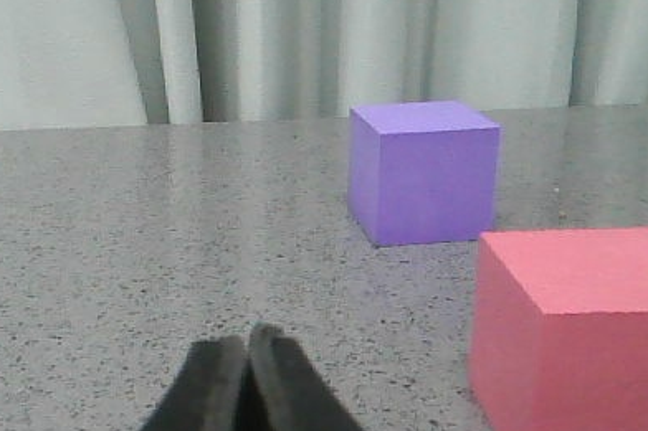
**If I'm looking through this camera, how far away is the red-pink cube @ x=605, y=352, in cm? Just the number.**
22.4

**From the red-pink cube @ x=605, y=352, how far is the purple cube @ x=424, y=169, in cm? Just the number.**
18.5

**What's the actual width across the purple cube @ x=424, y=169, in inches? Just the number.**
3.1

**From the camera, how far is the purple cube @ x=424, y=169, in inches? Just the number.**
15.7

